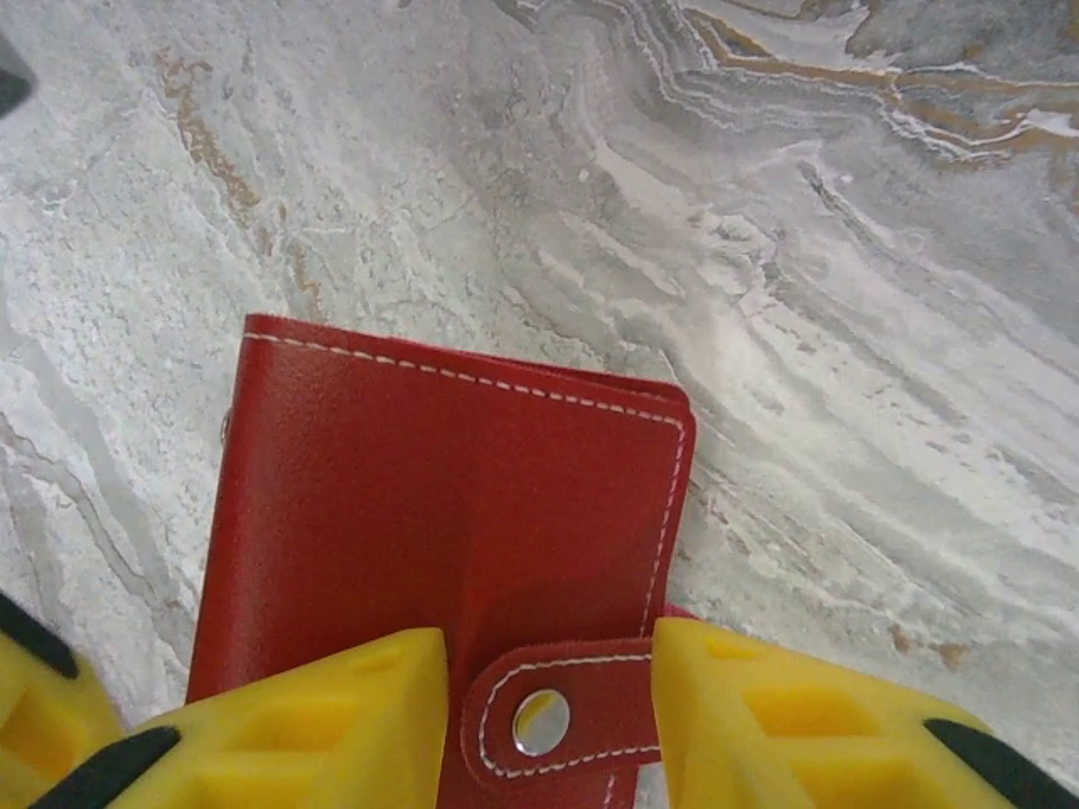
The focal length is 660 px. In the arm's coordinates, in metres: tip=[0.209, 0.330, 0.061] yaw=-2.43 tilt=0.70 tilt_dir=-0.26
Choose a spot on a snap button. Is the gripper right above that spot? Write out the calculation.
Snap button: at (542, 720)
Going straight down, the gripper lands at: (564, 646)
Gap right in the picture ≈ -0.004 m
Gap up in the picture ≈ -0.011 m
Picture right, in the arm's axes = (cos(yaw), sin(yaw)) = (cos(-2.43), sin(-2.43)) = (-0.757, -0.653)
Picture up, in the arm's axes = (-sin(yaw), cos(yaw)) = (0.653, -0.757)
Move = gap right · picture right + gap up · picture up = -0.004 · (-0.757, -0.653) + (-0.011) · (0.653, -0.757) = (-0.004, 0.011) m
Target = tip + move = (0.209, 0.330) + (-0.004, 0.011) = (0.205, 0.341) m
Distance to move = √((-0.004)² + 0.011²) = 0.012 m
Lined up (within 0.02 m)? 0.012 < 0.02, so yes
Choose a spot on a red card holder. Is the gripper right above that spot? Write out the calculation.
Red card holder: at (484, 498)
Going straight down, the gripper lands at: (564, 646)
Gap right in the picture ≈ -0.009 m
Gap up in the picture ≈ 0.022 m
Picture right, in the arm's axes = (cos(yaw), sin(yaw)) = (cos(-2.43), sin(-2.43)) = (-0.757, -0.653)
Picture up, in the arm's axes = (-sin(yaw), cos(yaw)) = (0.653, -0.757)
Move = gap right · picture right + gap up · picture up = -0.009 · (-0.757, -0.653) + 0.022 · (0.653, -0.757) = (0.021, -0.011) m
Target = tip + move = (0.209, 0.330) + (0.021, -0.011) = (0.230, 0.319) m
Distance to move = √(0.021² + (-0.011)²) = 0.024 m
Lined up (within 0.02 m)? 0.024 ≥ 0.02, so no
